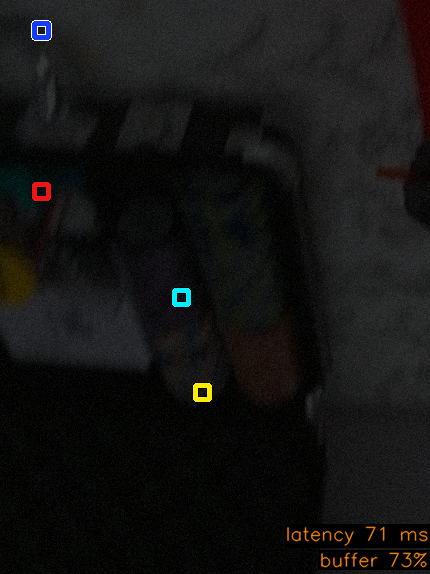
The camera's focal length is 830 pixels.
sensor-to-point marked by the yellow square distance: 19.4 inches
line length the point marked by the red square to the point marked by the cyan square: 3.4 inches
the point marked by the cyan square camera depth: 16.7 inches
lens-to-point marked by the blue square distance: 14.1 inches
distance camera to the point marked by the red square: 15.5 inches
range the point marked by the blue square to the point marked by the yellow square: 8.9 inches
